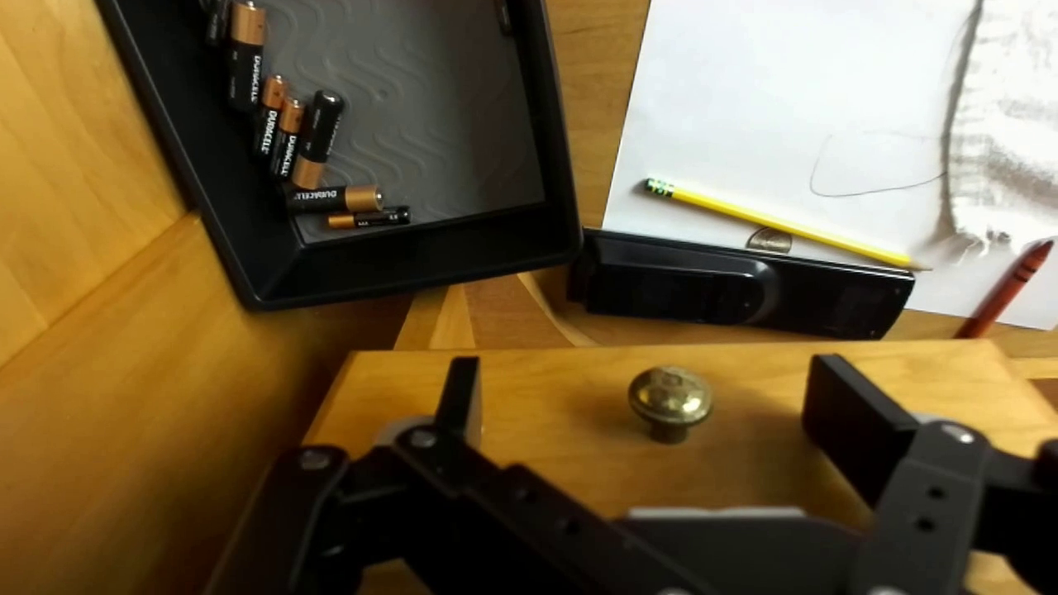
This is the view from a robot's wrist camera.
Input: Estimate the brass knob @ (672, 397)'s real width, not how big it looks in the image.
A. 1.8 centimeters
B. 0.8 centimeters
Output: A. 1.8 centimeters
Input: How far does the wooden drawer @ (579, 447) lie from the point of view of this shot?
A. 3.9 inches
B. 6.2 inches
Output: B. 6.2 inches
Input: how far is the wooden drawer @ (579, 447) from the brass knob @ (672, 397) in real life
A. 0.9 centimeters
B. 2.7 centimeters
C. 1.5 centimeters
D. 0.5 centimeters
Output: B. 2.7 centimeters
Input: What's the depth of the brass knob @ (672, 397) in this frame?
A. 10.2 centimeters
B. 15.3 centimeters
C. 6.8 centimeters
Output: B. 15.3 centimeters
